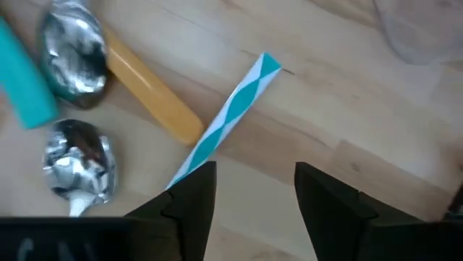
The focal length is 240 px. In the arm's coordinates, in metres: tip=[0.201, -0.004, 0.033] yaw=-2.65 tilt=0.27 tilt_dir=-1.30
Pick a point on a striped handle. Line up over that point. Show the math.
Striped handle: pixel (225, 124)
Where the gripper would land: (247, 154)
Gap right in the image ≈ -0.014 m
Gap up in the image ≈ 0.020 m
Image right, in the arm's axes = (cos(yaw), sin(yaw)) = (cos(-2.65), sin(-2.65)) = (-0.882, -0.472)
Image up, in the arm's axes = (-sin(yaw), cos(yaw)) = (0.472, -0.882)
Move = gap right · image right + gap up · image up = -0.014 · (-0.882, -0.472) + 0.020 · (0.472, -0.882) = (0.022, -0.011) m
Target = tip + move = (0.201, -0.004) + (0.022, -0.011) = (0.223, -0.015) m
Distance to move = √(0.022² + (-0.011)²) = 0.025 m
Already lined up (within 0.02 m)? 0.025 ≥ 0.02, so no
